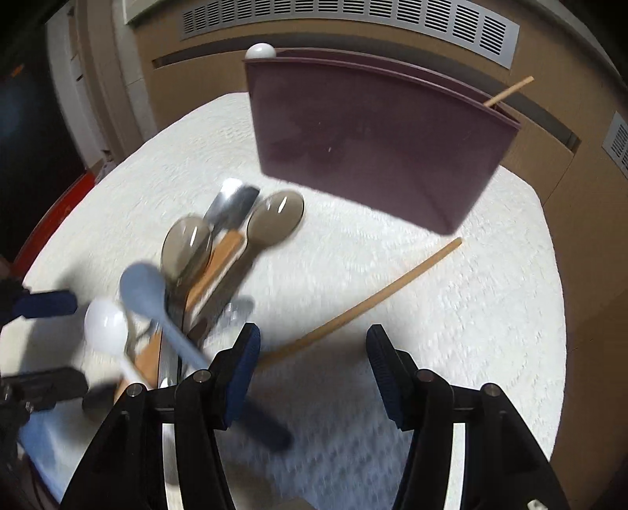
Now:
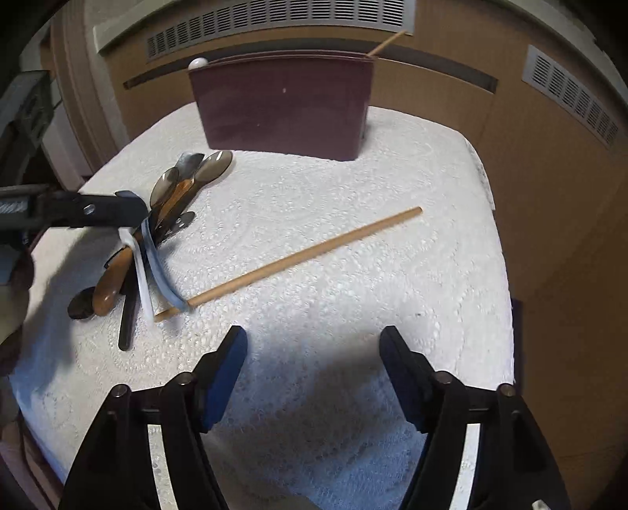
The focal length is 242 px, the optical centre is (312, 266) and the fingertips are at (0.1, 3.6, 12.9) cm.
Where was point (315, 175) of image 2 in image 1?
[415, 259]
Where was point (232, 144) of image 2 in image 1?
[294, 173]
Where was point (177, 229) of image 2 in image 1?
[229, 327]
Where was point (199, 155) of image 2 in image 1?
[252, 190]
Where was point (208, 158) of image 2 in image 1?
[266, 199]
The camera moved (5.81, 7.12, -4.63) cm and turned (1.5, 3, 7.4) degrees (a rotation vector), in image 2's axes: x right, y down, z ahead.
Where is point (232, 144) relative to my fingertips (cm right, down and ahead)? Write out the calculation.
In image 1: (294, 173)
Lens distortion: too large to triangulate
Depth by eye ≈ 23.2 cm
Right of the camera ≈ -8.8 cm
Down from the camera ≈ -13.5 cm
From the fingertips = (right, down, depth) - fingertips = (-8.8, -13.5, 23.2) - (0.1, 3.6, 12.9) = (-8.9, -17.1, 10.3) cm
Between the fingers? no
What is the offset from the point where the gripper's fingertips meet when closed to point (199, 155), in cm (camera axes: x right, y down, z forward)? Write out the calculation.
In image 1: (252, 190)
Lens distortion: too large to triangulate
Depth by eye ≈ 21.3 cm
Right of the camera ≈ -11.7 cm
Down from the camera ≈ -11.5 cm
From the fingertips = (right, down, depth) - fingertips = (-11.7, -11.5, 21.3) - (0.1, 3.6, 12.9) = (-11.8, -15.1, 8.4) cm
Between the fingers? no
